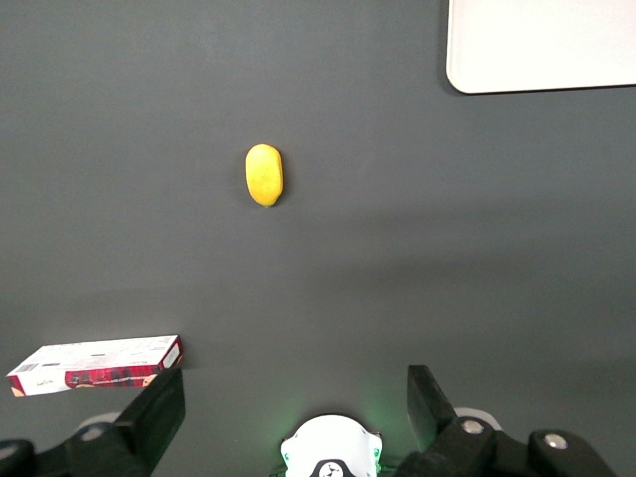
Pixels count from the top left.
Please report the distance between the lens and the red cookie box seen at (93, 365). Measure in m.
~0.609 m.
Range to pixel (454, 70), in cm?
~52.2 cm.
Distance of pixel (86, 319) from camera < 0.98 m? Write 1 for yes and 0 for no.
1
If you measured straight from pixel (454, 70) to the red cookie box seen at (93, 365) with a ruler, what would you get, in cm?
~69.8 cm.
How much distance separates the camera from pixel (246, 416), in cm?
~71.2 cm.
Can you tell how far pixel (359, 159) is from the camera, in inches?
~22.1 in.
